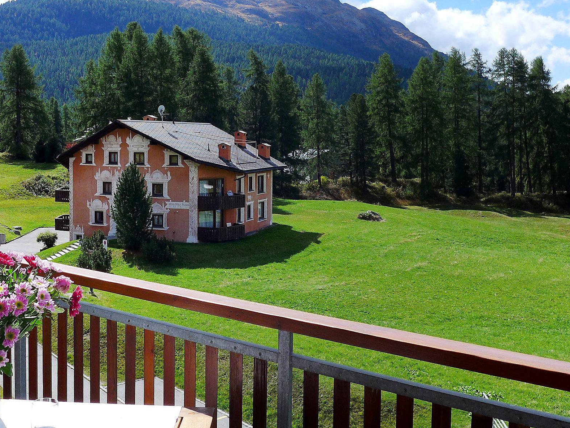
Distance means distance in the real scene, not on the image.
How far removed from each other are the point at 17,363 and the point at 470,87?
39.8 meters

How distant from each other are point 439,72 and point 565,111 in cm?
821

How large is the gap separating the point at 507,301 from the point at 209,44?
2962 centimetres

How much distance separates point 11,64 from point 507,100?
34.3m

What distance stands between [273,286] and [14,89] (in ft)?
113

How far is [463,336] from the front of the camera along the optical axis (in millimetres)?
14135

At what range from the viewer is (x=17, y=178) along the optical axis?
37552mm

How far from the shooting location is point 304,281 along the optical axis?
18.9 m

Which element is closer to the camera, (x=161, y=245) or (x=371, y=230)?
(x=161, y=245)

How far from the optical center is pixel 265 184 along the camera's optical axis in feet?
91.3

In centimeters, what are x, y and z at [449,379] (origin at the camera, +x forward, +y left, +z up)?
(1090, -293, -295)

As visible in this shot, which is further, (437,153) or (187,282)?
(437,153)

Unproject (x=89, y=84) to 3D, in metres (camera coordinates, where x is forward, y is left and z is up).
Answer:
(36.65, 11.93, 7.91)

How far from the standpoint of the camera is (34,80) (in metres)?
44.3

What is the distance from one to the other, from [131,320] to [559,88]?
42404 millimetres

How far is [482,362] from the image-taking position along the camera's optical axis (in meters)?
1.53

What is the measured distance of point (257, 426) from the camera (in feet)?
6.61

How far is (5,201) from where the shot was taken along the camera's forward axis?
3348 centimetres

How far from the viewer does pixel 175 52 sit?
38347 mm

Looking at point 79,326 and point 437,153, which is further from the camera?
point 437,153

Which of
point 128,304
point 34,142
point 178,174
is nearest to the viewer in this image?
point 128,304

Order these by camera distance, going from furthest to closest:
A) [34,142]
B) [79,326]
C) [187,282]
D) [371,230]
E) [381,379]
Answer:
[34,142], [371,230], [187,282], [79,326], [381,379]

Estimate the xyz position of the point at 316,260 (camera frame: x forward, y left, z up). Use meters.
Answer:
(21.88, -1.11, -1.67)
